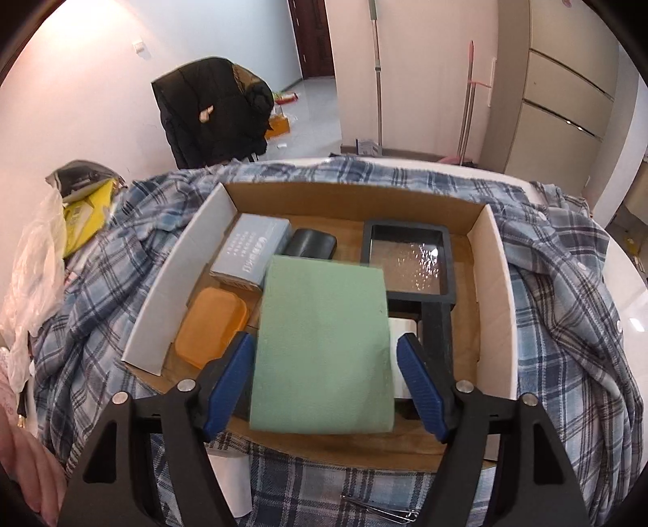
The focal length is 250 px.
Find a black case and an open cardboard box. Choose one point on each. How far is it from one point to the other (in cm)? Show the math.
Black case: pixel (312, 243), depth ≈ 19.2 cm
Open cardboard box: pixel (352, 199), depth ≈ 19.6 cm
Difference across the image ≈ 5.0 cm
Depth difference = 19.6 - 19.2 = 0.4 cm
Distance = sqrt(difference across the image^2 + depth difference^2) = sqrt(5.0^2 + 0.4^2) = 5.0 cm
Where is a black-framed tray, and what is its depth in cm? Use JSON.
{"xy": [409, 260], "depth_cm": 17.8}
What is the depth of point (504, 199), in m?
0.203
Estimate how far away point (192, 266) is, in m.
0.192
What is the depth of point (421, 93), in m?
1.072
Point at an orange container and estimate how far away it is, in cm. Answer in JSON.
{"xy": [213, 324], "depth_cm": 15.7}
